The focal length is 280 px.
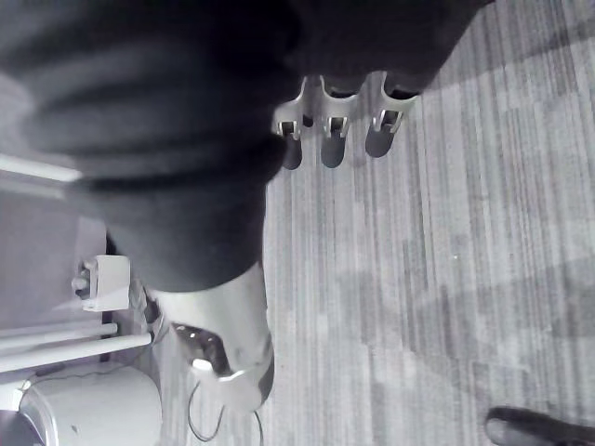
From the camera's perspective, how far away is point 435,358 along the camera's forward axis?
602 mm

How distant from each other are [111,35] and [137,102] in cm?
2.7

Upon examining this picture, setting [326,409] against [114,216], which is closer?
[114,216]

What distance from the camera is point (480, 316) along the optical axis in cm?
56.2

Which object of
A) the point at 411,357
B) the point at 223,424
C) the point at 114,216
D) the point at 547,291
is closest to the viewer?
the point at 114,216

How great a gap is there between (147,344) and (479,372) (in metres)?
1.397

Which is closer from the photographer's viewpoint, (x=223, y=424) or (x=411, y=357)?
(x=411, y=357)

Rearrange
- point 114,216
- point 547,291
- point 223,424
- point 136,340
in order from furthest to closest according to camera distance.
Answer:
1. point 136,340
2. point 223,424
3. point 547,291
4. point 114,216

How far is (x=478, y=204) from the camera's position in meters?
0.590

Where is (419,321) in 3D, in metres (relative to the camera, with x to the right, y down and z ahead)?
(0.293, 0.197, 0.632)

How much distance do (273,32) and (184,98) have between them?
0.038 metres

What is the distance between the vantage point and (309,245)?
33.85 inches

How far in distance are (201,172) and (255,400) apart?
0.590ft

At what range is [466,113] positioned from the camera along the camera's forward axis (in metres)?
0.627

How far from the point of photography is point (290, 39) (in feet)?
0.341

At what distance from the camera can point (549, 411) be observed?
47.4cm

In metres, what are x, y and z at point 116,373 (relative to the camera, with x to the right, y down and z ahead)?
(-0.772, 0.627, 1.257)

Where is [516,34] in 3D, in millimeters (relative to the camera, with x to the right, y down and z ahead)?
(482, -421, 584)

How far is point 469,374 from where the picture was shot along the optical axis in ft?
1.836

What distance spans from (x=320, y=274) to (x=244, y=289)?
0.678 metres

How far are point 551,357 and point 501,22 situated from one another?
689 mm

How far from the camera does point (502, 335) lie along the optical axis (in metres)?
0.536

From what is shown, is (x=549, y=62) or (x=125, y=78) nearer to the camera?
(x=125, y=78)
